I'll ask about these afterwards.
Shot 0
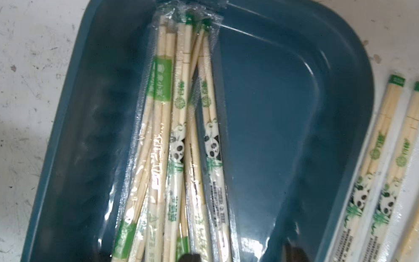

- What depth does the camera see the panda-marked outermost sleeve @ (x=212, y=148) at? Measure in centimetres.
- It's roughly 21.8 centimetres from the lens.
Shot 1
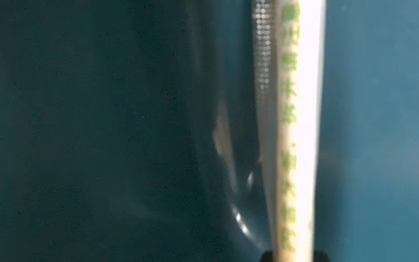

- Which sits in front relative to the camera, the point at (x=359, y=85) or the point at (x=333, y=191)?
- The point at (x=359, y=85) is the nearer one.
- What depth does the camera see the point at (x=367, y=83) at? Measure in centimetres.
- Estimated at 8.6 centimetres.
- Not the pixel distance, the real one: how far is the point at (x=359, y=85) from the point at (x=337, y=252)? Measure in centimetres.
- Close to 6.2 centimetres.
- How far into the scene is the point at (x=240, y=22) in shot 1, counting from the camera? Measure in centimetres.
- Close to 9.3 centimetres.
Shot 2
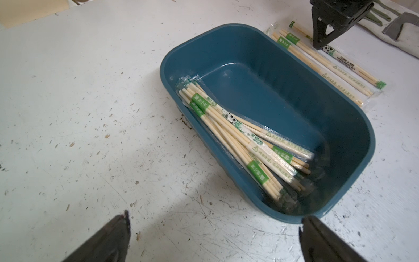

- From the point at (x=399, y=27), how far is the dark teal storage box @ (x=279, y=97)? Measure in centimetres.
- About 33.6 centimetres.
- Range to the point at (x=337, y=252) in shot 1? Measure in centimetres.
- Maybe 12.5 centimetres.
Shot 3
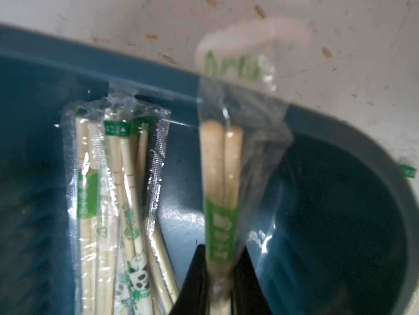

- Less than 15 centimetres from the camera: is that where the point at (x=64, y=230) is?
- Yes.
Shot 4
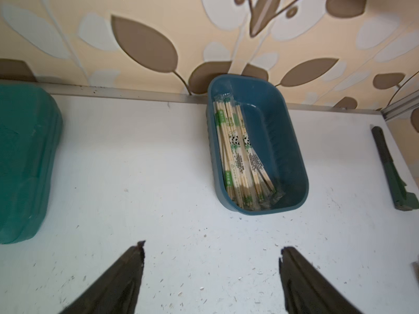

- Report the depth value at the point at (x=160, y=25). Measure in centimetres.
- 26.8 centimetres or so.
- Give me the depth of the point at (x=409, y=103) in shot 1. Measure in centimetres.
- 8.4 centimetres.
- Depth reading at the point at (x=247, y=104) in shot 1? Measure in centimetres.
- The camera is 10.7 centimetres from the point at (x=247, y=104) in shot 1.
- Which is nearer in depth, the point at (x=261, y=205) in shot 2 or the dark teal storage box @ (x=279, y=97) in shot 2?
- The point at (x=261, y=205) in shot 2 is nearer the lens.
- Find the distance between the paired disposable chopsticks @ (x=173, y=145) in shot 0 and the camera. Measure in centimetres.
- Approximately 21.3 centimetres.
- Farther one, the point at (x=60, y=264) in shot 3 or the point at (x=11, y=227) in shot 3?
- The point at (x=60, y=264) in shot 3, by depth.
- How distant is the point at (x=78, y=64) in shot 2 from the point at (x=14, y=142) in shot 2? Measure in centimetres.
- I'd say 14.6 centimetres.
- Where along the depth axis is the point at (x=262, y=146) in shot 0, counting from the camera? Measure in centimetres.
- 21.9 centimetres or so.
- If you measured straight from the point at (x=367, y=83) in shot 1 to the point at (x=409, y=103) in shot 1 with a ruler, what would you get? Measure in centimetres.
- They're about 1.2 centimetres apart.
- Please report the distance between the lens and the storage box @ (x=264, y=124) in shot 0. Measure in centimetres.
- Roughly 21.7 centimetres.
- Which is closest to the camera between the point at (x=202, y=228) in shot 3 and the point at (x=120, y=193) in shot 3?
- That's the point at (x=120, y=193) in shot 3.
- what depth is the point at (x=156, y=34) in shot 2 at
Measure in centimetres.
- Its depth is about 35.8 centimetres.
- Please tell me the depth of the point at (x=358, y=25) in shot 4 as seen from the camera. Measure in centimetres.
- It's about 31.6 centimetres away.
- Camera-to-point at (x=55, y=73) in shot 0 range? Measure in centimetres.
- It's roughly 22.6 centimetres from the lens.
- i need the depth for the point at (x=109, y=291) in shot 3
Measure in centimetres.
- 11.7 centimetres, roughly.
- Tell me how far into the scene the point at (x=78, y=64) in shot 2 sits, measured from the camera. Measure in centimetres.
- It's about 32.2 centimetres away.
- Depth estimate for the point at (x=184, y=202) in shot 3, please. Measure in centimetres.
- The depth is 11.3 centimetres.
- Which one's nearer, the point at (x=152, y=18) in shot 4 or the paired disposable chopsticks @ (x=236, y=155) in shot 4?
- Going with the point at (x=152, y=18) in shot 4.
